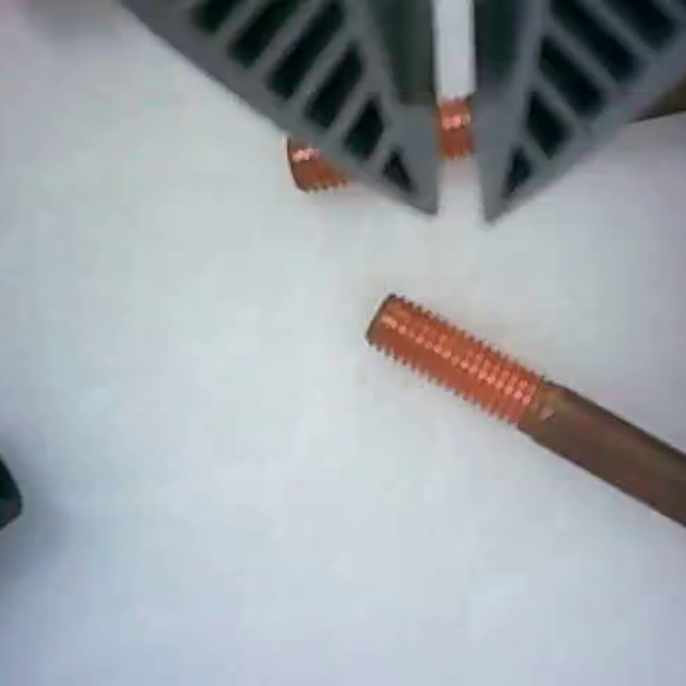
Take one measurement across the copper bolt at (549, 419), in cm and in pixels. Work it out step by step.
Physical span ≈ 1.9 cm
Edge pixels: (537, 442), (567, 388)
Span in the image = √((567 − 537)² + (442 − 388)²) = 62 px
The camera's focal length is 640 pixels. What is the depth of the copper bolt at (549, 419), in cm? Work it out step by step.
Depth = focal length × physical span / span in the image = 640 × 1.9 / 62 = 19.6 cm
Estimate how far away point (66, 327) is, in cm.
23.2
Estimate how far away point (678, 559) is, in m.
0.21
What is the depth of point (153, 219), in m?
0.23
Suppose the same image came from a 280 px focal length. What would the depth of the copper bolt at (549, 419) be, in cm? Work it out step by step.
Depth = focal length × physical span / span in the image = 280 × 1.9 / 62 = 8.6 cm
